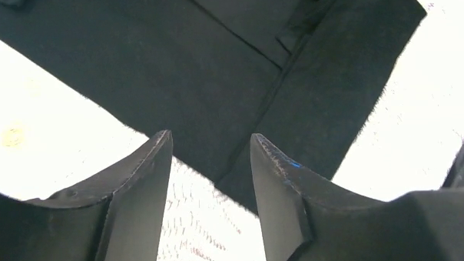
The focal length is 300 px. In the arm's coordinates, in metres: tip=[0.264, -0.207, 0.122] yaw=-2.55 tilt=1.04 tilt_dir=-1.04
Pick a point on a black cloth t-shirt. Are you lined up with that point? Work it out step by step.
Black cloth t-shirt: pixel (214, 30)
Where the gripper would land, going straight down: (198, 144)
Offset right in the picture ≈ 0.013 m
Offset up in the picture ≈ 0.098 m
Picture right, in the arm's axes = (cos(yaw), sin(yaw)) = (cos(-2.55), sin(-2.55)) = (-0.830, -0.558)
Picture up, in the arm's axes = (-sin(yaw), cos(yaw)) = (0.558, -0.830)
Move = offset right · picture right + offset up · picture up = 0.013 · (-0.830, -0.558) + 0.098 · (0.558, -0.830) = (0.044, -0.089) m
New position = tip + move = (0.264, -0.207) + (0.044, -0.089) = (0.308, -0.296) m
Distance to move = √(0.044² + (-0.089)²) = 0.099 m
Lined up (within 0.02 m)? 0.099 ≥ 0.02, so no
